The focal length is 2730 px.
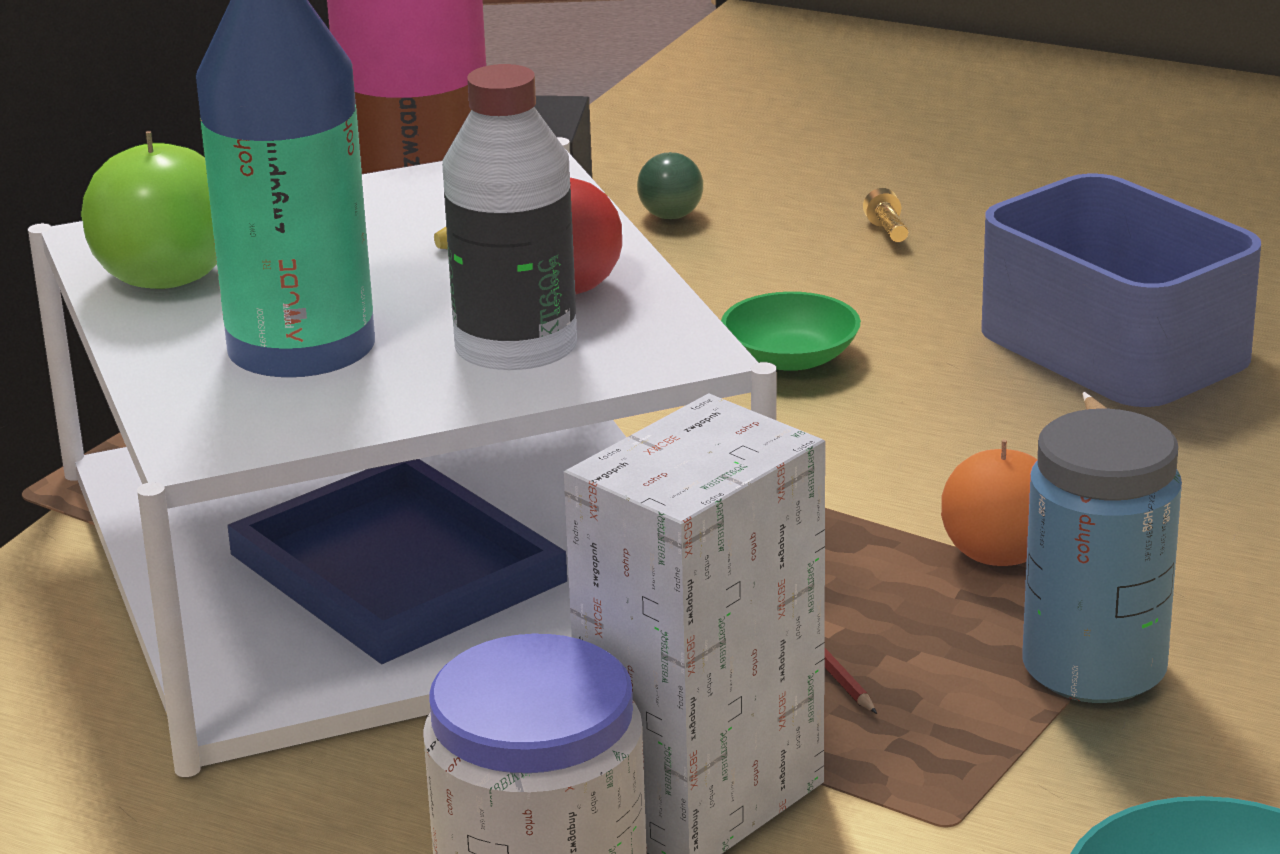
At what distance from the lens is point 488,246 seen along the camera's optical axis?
1.225 m

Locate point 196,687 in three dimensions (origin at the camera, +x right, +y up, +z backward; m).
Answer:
(-0.207, -0.122, -1.274)

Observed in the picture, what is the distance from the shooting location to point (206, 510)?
1.419 meters

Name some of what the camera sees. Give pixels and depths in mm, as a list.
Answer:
- tray (397,556): 1367 mm
- bowl (793,328): 1600 mm

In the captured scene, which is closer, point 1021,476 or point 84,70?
point 1021,476

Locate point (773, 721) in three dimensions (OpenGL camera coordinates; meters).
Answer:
(0.057, -0.126, -1.167)

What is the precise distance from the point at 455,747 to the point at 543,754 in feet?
0.123

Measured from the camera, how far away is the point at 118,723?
127.2 centimetres

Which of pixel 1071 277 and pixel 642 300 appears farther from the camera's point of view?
pixel 1071 277

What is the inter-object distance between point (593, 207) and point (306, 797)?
307 mm

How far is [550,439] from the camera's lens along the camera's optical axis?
147.6 centimetres

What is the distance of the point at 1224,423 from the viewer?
149.5 centimetres

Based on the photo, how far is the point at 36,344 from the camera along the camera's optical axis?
6.082 feet

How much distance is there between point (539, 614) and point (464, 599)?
0.039m

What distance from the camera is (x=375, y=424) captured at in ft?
3.973

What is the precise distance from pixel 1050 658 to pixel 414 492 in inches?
14.04

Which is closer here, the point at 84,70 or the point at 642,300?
the point at 642,300

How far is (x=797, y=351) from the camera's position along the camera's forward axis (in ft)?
5.045
